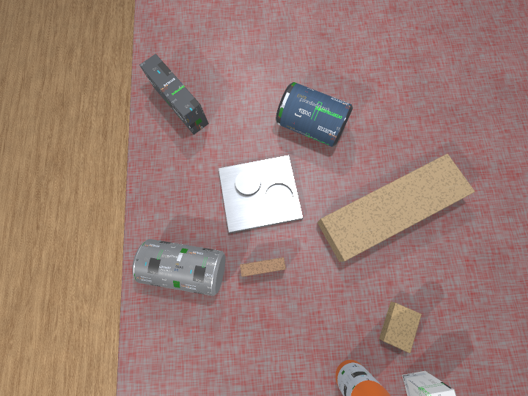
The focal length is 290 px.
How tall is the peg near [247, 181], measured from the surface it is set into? 10 millimetres
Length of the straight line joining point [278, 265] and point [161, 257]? 168 millimetres
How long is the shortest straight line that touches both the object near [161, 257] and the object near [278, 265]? 26 millimetres
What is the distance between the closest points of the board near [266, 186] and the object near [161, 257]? 35 millimetres
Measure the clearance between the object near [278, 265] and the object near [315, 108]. 199 millimetres
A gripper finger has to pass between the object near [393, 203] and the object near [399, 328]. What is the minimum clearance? 87 millimetres
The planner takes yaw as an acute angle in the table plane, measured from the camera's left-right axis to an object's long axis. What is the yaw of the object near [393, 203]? 27°
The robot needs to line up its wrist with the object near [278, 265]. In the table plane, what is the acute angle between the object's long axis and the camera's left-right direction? 9°
